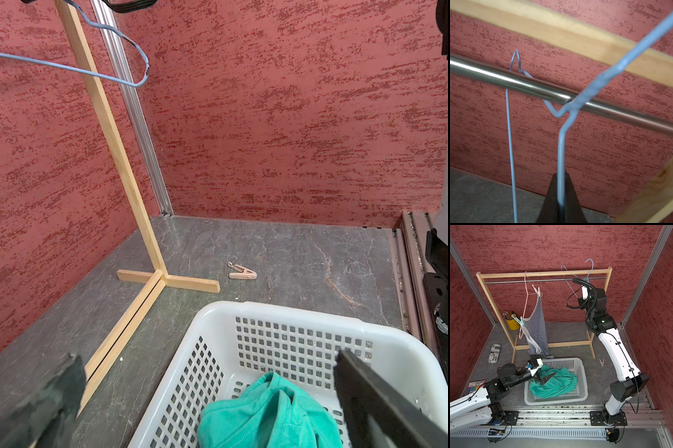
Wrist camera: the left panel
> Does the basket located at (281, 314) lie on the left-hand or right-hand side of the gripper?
Right.
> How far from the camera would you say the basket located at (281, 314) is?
32cm.
